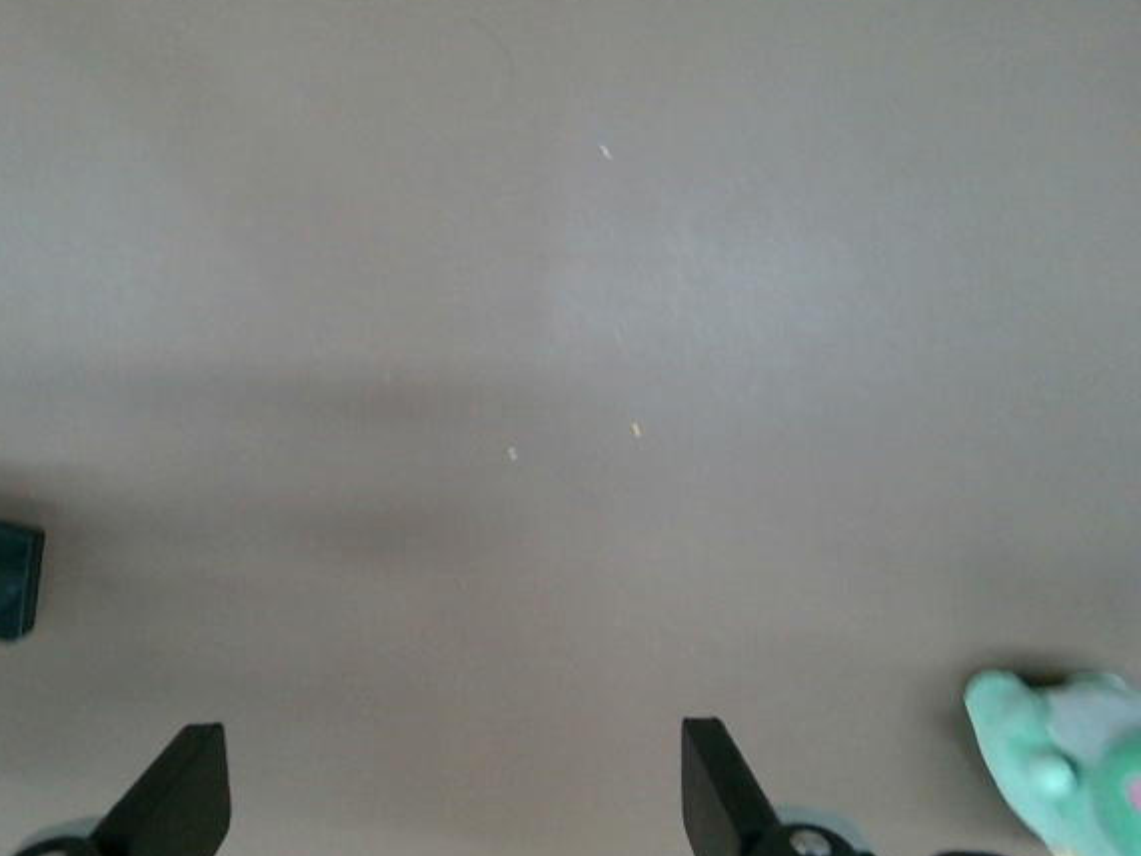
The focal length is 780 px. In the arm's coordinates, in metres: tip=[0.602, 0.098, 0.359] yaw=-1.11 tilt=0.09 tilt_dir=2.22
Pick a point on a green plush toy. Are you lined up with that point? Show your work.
Green plush toy: pixel (1058, 745)
Spot straight below the gripper: (530, 471)
Error right in the image ≈ 0.309 m
Error up in the image ≈ -0.150 m
Image right, in the arm's axes = (cos(yaw), sin(yaw)) = (cos(-1.11), sin(-1.11)) = (0.445, -0.896)
Image up, in the arm's axes = (-sin(yaw), cos(yaw)) = (0.896, 0.445)
Move = error right * image right + error up * image up = 0.309 * (0.445, -0.896) + (-0.150) * (0.896, 0.445) = (0.003, -0.344) m
Goal = tip + move = (0.602, 0.098) + (0.003, -0.344) = (0.605, -0.246) m
Distance to move = sqrt(0.003^2 + (-0.344)^2) = 0.344 m
Lined up (within 0.02 m)? 0.344 >= 0.02, so no
